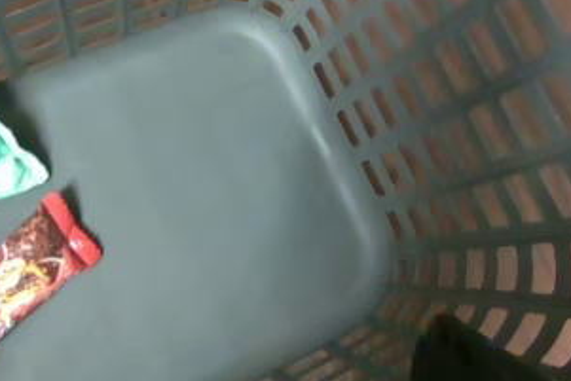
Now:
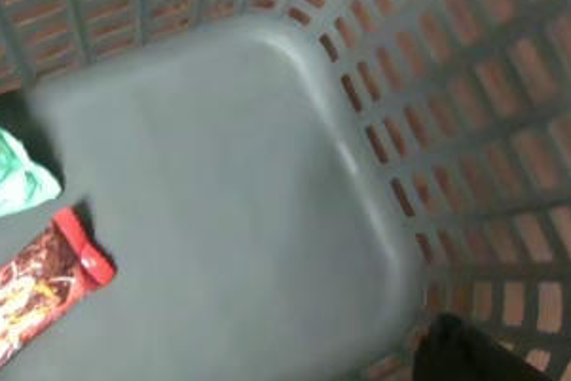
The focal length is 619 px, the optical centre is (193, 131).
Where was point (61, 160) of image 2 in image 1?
[48, 147]
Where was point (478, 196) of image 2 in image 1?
[441, 170]
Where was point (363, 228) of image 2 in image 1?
[336, 207]
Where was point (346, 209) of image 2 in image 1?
[320, 190]
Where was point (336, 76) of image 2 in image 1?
[309, 65]
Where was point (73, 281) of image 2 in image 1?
[61, 262]
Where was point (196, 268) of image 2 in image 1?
[179, 248]
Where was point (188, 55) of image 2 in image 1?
[168, 47]
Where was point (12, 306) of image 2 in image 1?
[3, 286]
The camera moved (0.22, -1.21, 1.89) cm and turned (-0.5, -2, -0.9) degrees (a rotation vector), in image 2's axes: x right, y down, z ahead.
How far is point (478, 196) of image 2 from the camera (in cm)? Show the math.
Match in image 1: (441, 170)
Lens distortion: small
Without the rotation = (441, 170) rotated by (0.5, 2, 0.9) degrees = (466, 169)
Shift in y = 169 - 196 = -27 px
Pixels from centre = 169 - 131 = 38 px
Depth = (focal length * move down - pixels from centre * move ahead) / shift = (619 * (-1.21) - 38 * 1.89) / (-27) = (-748.99 - 71.82) / (-27) = -820.81 / (-27) = 30.4 cm
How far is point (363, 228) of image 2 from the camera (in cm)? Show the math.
Match in image 1: (336, 207)
Lens distortion: small
Without the rotation = (336, 207) rotated by (0.5, 2, 0.9) degrees = (358, 205)
Shift in y = 205 - 228 = -23 px
Pixels from centre = 205 - 131 = 74 px
Depth = (focal length * move down - pixels from centre * move ahead) / shift = (619 * (-1.21) - 74 * 1.89) / (-23) = (-748.99 - 139.86) / (-23) = -888.85 / (-23) = 38.6 cm
